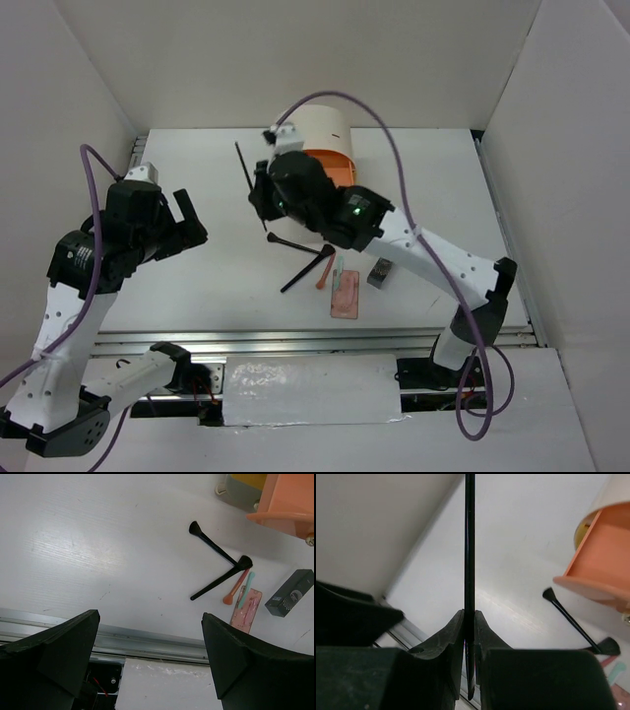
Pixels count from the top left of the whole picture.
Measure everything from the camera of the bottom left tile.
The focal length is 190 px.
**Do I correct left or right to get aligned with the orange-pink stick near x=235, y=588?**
For alignment with the orange-pink stick near x=235, y=588, the direction of travel is right.

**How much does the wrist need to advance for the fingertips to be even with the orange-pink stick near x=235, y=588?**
Depth-wise, along the approach, the orange-pink stick near x=235, y=588 lies in front of the fingers by 24.9 cm.

